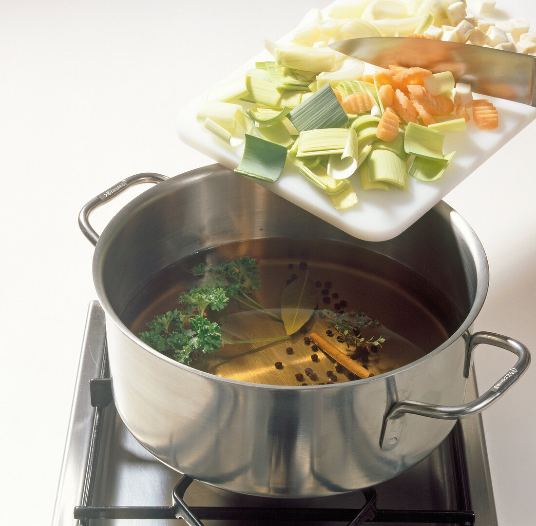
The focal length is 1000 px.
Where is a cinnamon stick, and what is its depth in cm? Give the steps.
Location: (339, 356)
Edge pixels: (309, 334), (369, 377)
Apparent size = √((369 − 309)² + (377 − 334)²) = 74 px
Physical size ≈ 4.9 cm
Distance = focal length × physical size ÷ apparent size = 1000 × 4.9 ÷ 74 = 66.2 cm
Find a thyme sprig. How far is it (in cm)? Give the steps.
Location: (353, 328)
Edge pixels: (323, 312), (382, 343)
Apparent size = √((382 − 323)² + (343 − 312)²) = 67 px
Physical size ≈ 4.5 cm
Distance = focal length × physical size ÷ apparent size = 1000 × 4.5 ÷ 67 = 67.2 cm
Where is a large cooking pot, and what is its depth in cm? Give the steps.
Location: (266, 412)
Edge pixels: (95, 283), (475, 412)
Apparent size = √((475 − 95)² + (412 − 283)²) = 401 px
Physical size ≈ 22.6 cm
Distance = focal length × physical size ÷ apparent size = 1000 × 22.6 ÷ 401 = 56.4 cm
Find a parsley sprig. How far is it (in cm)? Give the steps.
Location: (198, 307)
Edge pixels: (159, 352), (257, 266)
Apparent size = √((257 − 159)² + (352 − 266)²) = 130 px
Physical size ≈ 8.8 cm
Distance = focal length × physical size ÷ apparent size = 1000 × 8.8 ÷ 130 = 67.7 cm
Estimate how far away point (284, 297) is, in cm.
70.7
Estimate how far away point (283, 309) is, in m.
0.698
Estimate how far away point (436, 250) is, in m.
0.678
